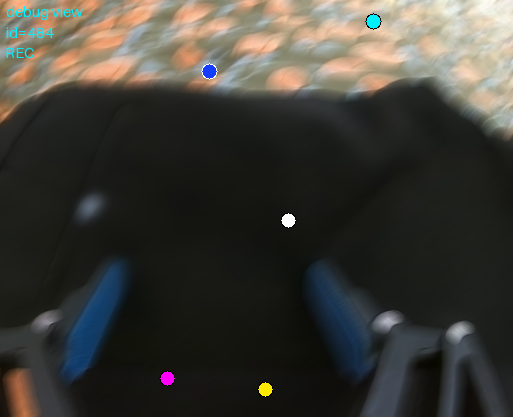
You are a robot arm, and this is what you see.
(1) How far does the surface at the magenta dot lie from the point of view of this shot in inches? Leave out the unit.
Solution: 3.6
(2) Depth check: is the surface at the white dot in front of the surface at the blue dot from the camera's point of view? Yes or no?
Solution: Yes
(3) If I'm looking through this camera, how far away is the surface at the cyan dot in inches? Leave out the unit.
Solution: 10.3
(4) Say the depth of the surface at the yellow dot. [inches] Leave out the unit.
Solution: 3.6
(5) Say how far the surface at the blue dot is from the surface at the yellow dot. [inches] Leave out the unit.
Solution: 9.2
